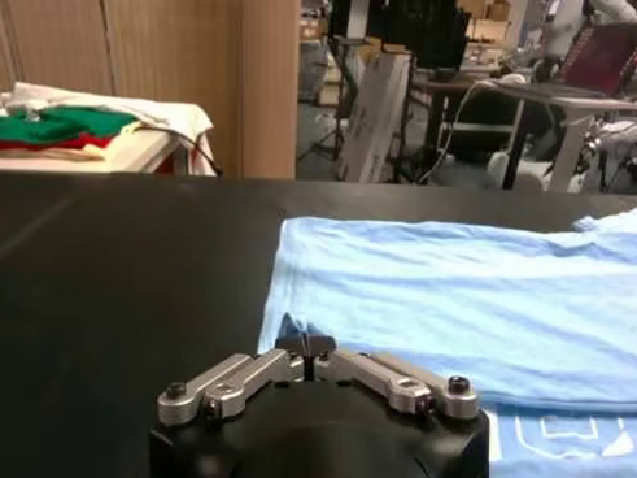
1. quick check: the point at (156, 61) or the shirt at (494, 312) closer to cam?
The shirt at (494, 312)
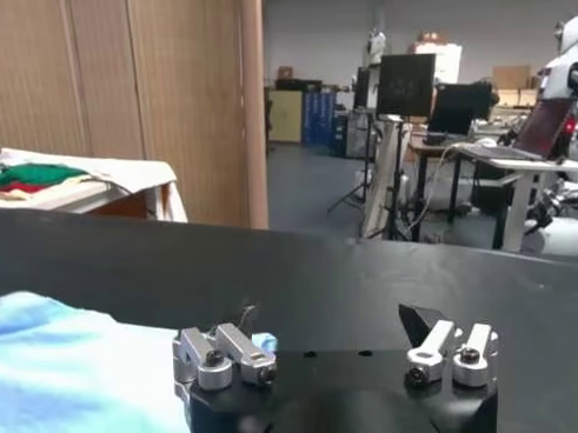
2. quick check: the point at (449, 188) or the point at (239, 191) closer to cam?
The point at (239, 191)
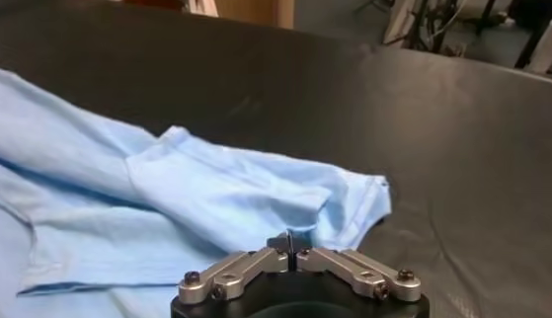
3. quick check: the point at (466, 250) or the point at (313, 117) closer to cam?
The point at (466, 250)
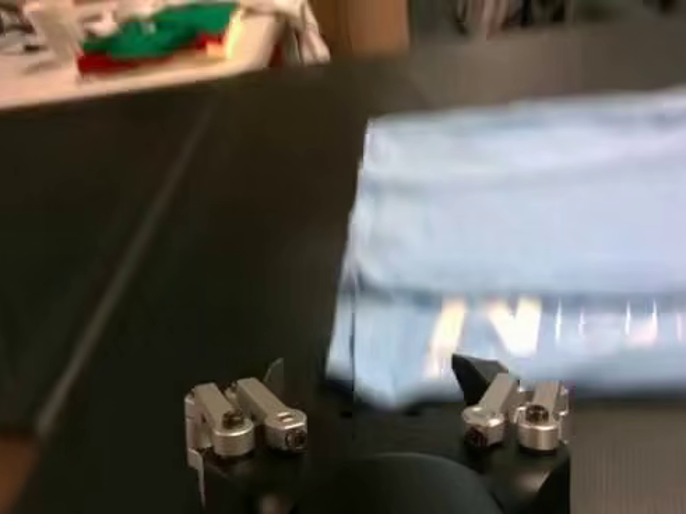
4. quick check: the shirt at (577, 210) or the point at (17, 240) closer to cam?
The shirt at (577, 210)
